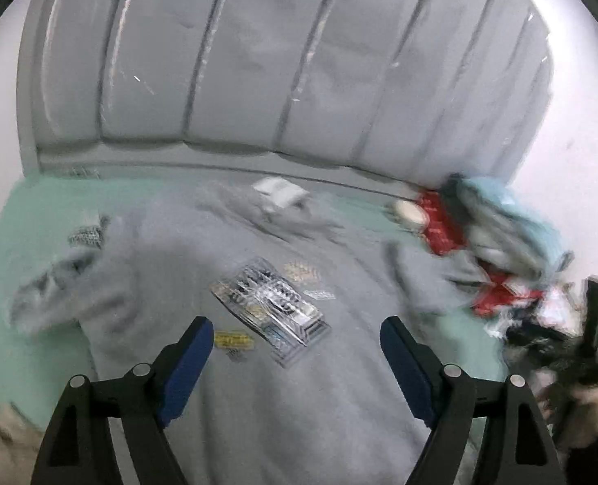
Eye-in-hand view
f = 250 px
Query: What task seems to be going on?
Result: The gripper seems to be handling or folding a garment laid out on a bed.
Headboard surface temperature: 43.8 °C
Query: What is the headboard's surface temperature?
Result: 43.8 °C
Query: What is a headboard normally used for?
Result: It gives support to lean against at the head of a bed.
Query: What's the distance to the grey sweatshirt near (259, 392) from the camera position? Give it in cm. Just the number.
Result: 23.8
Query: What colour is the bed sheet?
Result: Pale green
